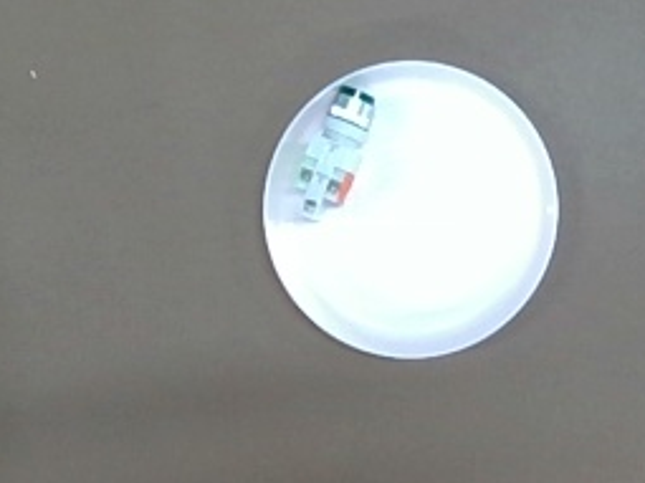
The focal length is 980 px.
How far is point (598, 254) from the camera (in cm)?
62.7
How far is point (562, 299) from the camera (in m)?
0.632
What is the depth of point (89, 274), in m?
0.642
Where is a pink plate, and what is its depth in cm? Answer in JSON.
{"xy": [446, 249], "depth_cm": 62.4}
